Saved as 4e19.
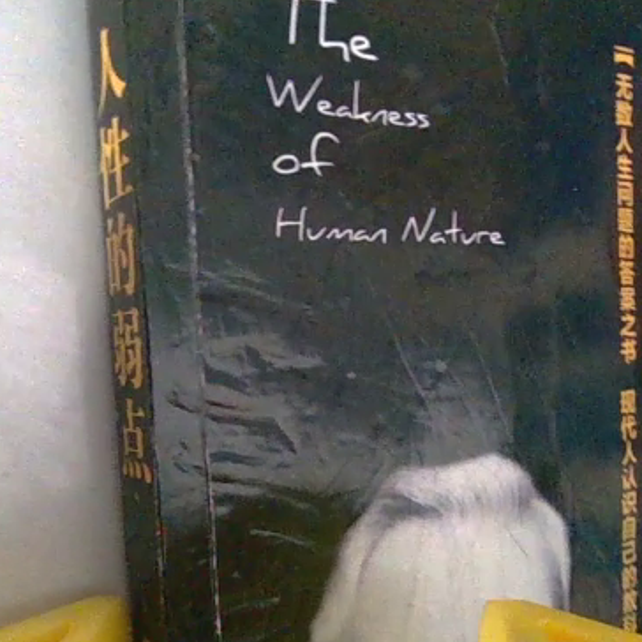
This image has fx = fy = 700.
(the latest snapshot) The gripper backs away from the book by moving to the left.
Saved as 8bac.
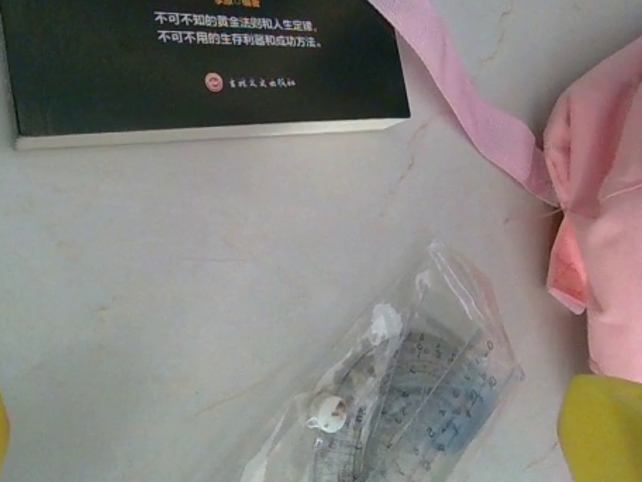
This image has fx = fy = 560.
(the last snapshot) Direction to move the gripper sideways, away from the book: right.
